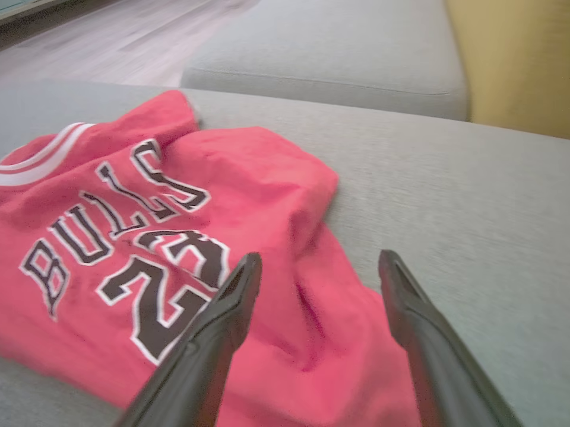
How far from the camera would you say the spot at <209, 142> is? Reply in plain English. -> From the look of it, the spot at <209, 142> is 23.1 cm from the camera.
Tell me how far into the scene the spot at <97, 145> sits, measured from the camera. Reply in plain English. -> The z-distance from the camera to the spot at <97, 145> is 24.6 cm.
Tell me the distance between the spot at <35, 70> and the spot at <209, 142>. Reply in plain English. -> The estimated distance from the spot at <209, 142> to the spot at <35, 70> is 189.8 cm.
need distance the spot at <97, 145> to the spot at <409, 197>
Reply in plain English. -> In the real scene, the spot at <97, 145> and the spot at <409, 197> are separated by 25.3 cm, point to point.
